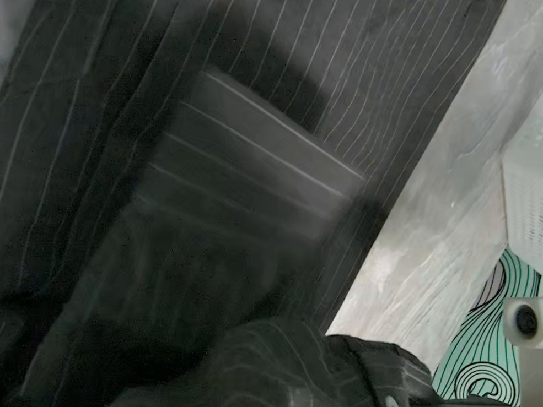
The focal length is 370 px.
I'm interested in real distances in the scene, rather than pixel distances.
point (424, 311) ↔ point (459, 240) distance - 10.6cm
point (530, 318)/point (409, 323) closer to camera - point (530, 318)
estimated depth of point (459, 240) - 50.3cm
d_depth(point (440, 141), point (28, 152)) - 23.0cm
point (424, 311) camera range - 52.1cm
